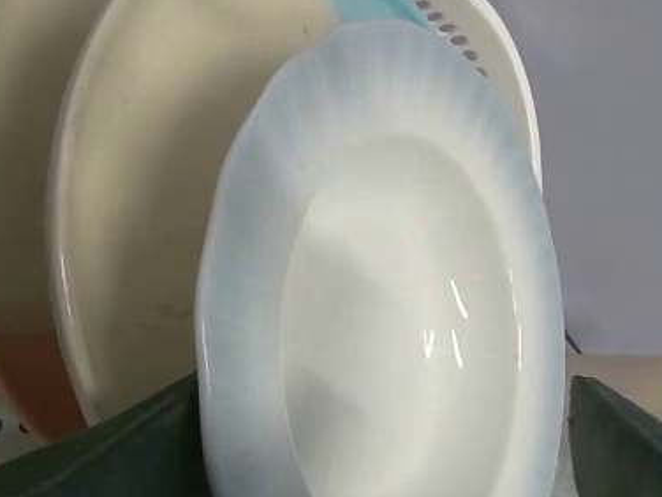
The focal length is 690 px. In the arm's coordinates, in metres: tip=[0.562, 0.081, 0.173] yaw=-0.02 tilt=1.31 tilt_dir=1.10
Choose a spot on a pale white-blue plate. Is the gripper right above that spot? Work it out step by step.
Pale white-blue plate: at (384, 372)
Going straight down, the gripper lands at: (246, 391)
Gap right in the image ≈ 0.054 m
Gap up in the image ≈ 0.009 m
Image right, in the arm's axes = (cos(yaw), sin(yaw)) = (cos(-0.02), sin(-0.02)) = (1.000, -0.020)
Image up, in the arm's axes = (-sin(yaw), cos(yaw)) = (0.020, 1.000)
Move = gap right * image right + gap up * image up = 0.054 * (1.000, -0.020) + 0.009 * (0.020, 1.000) = (0.054, 0.008) m
Goal = tip + move = (0.562, 0.081) + (0.054, 0.008) = (0.616, 0.089) m
Distance to move = sqrt(0.054^2 + 0.008^2) = 0.055 m
Lined up (within 0.02 m)? 0.055 >= 0.02, so no
